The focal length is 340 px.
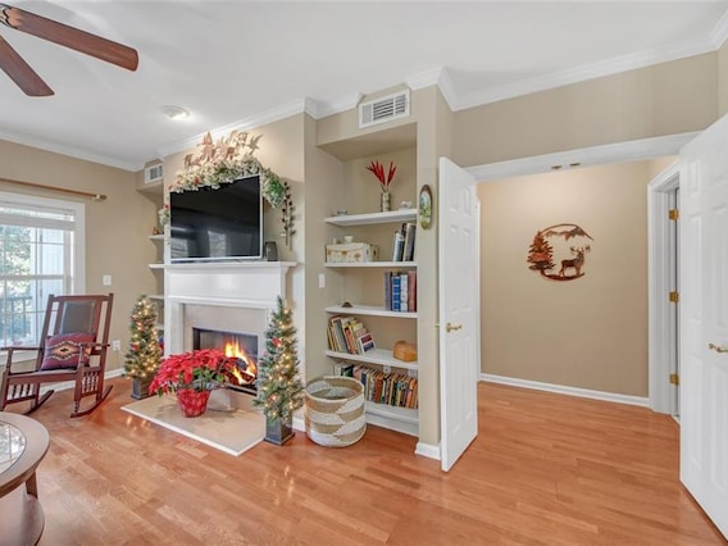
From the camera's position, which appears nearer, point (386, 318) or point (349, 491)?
point (349, 491)

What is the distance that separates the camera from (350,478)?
2.04 m

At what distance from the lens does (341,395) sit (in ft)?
9.13

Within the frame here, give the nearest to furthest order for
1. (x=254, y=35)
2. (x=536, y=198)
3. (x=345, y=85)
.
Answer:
(x=254, y=35) < (x=345, y=85) < (x=536, y=198)

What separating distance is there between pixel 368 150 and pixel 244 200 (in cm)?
115

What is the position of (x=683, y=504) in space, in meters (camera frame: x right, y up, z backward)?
(1.71, -1.25, -1.90)

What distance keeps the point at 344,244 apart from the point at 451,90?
4.58 feet

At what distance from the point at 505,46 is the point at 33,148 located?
437 centimetres

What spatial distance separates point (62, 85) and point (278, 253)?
6.25ft

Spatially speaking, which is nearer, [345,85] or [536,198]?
[345,85]

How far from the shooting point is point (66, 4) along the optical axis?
1.59 metres

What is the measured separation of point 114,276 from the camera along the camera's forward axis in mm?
3881

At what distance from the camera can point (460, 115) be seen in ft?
8.63

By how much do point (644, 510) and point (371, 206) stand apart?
263 cm

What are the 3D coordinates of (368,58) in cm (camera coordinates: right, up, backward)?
(2, 135, -212)

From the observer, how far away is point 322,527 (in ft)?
5.42

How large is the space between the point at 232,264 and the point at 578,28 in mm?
2799

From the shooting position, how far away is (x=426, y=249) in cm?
236

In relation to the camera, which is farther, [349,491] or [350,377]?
[350,377]

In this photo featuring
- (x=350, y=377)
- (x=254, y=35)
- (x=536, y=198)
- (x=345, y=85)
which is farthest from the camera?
(x=536, y=198)

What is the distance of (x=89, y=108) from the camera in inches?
103

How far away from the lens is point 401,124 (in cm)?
243

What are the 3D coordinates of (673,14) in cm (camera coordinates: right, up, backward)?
(159, 133, -182)
